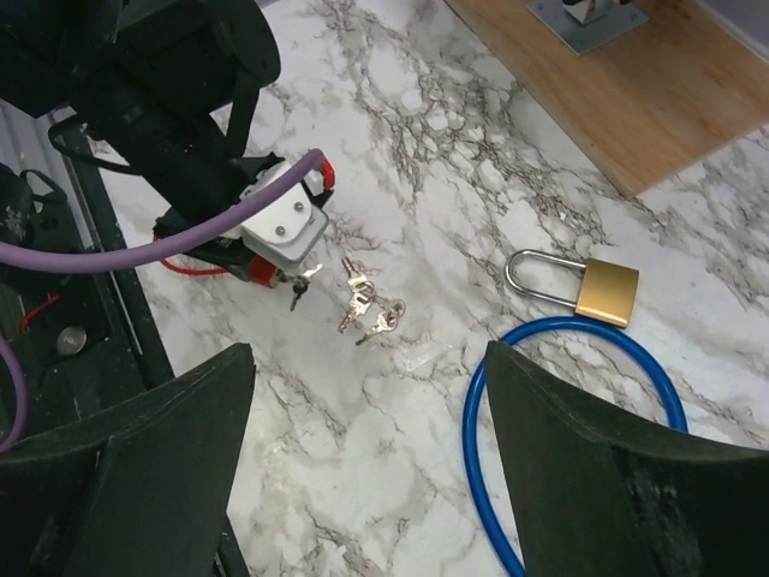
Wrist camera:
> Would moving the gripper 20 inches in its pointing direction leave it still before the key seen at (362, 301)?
nope
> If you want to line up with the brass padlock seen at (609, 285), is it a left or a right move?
right
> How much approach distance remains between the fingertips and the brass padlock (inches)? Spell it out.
seven inches
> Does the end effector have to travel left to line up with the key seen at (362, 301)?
yep
